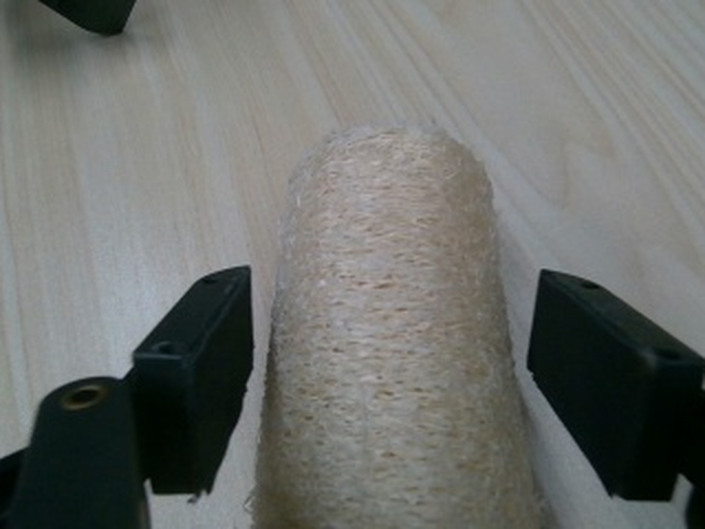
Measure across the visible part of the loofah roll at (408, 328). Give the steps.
Real span ~ 3.9 cm
Endpoints: (274, 328), (505, 328)
Apparent span = 505 - 274 = 231 px
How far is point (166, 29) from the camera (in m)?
0.173
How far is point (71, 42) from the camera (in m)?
0.174
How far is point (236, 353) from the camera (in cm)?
8.3
